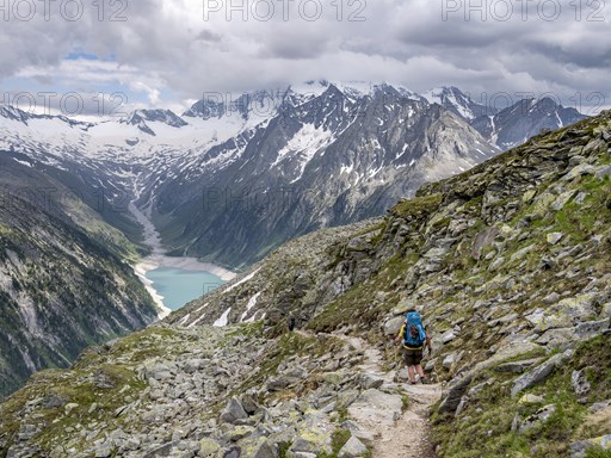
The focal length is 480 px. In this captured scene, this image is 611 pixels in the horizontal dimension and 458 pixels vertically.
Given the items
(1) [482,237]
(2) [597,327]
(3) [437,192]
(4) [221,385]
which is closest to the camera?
(2) [597,327]

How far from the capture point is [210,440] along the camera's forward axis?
2030 cm

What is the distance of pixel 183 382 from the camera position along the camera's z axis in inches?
1769

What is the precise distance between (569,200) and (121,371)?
4353 centimetres

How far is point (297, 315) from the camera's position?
55134 mm

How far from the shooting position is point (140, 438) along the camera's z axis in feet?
105

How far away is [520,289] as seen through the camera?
23837 mm

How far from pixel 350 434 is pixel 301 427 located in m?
2.15

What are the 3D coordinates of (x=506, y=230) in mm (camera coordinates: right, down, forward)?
(13674, 127, 32510)

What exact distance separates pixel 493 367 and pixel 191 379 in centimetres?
3454

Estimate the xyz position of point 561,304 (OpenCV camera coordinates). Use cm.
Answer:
(1025, 303, 1905)

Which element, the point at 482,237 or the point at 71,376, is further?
the point at 71,376

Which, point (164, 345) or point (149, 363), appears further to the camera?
point (164, 345)

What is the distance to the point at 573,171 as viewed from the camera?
32835 millimetres

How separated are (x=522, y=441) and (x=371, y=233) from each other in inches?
1817

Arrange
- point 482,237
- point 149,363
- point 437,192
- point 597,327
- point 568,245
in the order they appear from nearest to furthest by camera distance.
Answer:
1. point 597,327
2. point 568,245
3. point 482,237
4. point 149,363
5. point 437,192

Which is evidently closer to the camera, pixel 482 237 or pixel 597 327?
pixel 597 327

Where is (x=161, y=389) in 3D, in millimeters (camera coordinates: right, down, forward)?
(-12846, 14376, 43641)

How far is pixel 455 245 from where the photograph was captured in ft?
126

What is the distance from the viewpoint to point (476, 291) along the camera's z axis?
27.4 meters

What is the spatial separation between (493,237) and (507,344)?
637 inches

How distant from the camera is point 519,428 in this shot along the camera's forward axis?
40.5ft

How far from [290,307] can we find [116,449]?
3170 cm
